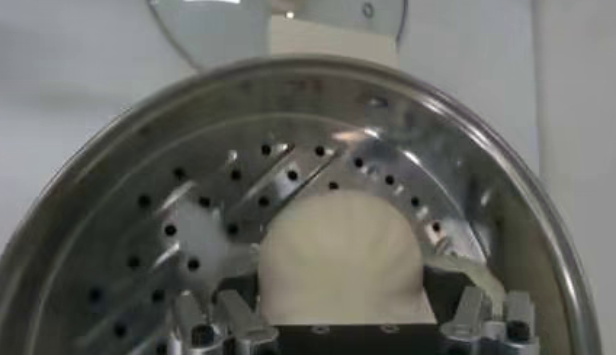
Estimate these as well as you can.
**At what distance from the camera does the spot at column 609, row 287 appear?**
46.4 centimeters

**In terms of distance from the camera, does the spot at column 38, row 153 exceed the spot at column 583, row 6? (Y/N)**
N

**Seen from the camera, which is farther off, the spot at column 185, row 63 or the spot at column 400, row 173?**
the spot at column 185, row 63

